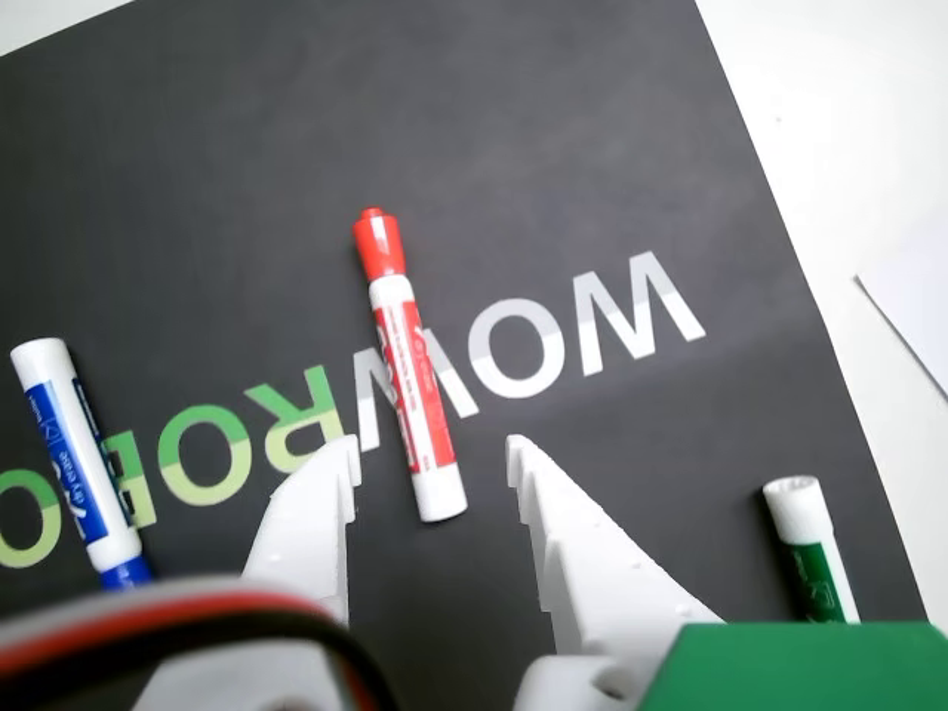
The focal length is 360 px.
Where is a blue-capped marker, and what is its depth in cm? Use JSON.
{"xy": [74, 459], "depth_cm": 16.3}
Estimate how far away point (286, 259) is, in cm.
18.8
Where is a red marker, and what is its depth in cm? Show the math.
Position in the image: (408, 371)
Edges: (373, 207), (445, 519)
Apparent span = sqrt((445 - 373)^2 + (519 - 207)^2) = 320 px
True span: about 14.6 cm
Distance from the camera = focal length * true span / apparent span = 360 * 14.6 / 320 = 16.4 cm
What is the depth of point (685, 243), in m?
0.18
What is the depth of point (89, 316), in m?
0.19
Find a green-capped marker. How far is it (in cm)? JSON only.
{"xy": [810, 544], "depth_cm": 15.1}
